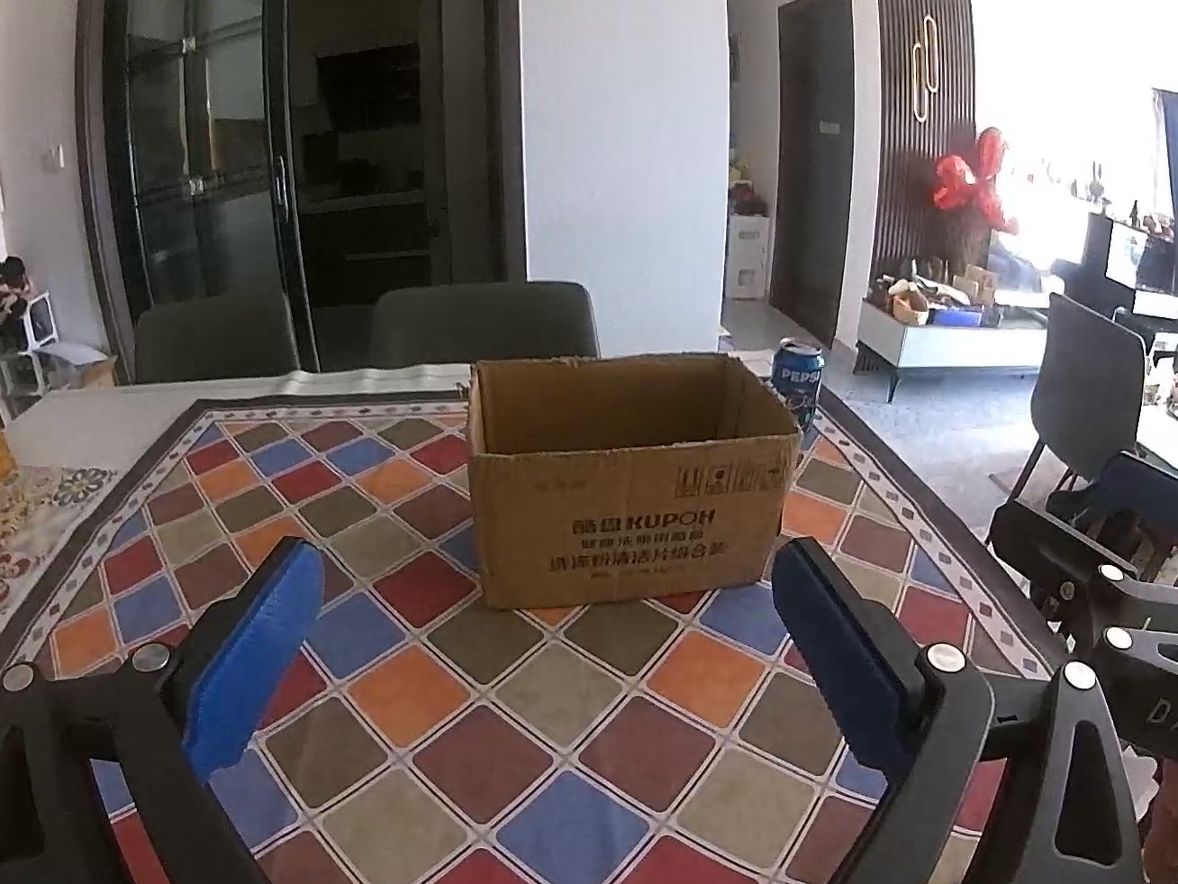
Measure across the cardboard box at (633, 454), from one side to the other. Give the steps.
Real size ~ 20.7 cm
Edges: (630, 356), (638, 599)
Size in pixels = sqrt((638 - 630)**2 + (599 - 356)**2) = 243 px
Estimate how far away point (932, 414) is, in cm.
212.6
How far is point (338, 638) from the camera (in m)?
0.381
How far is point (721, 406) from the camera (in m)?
0.506
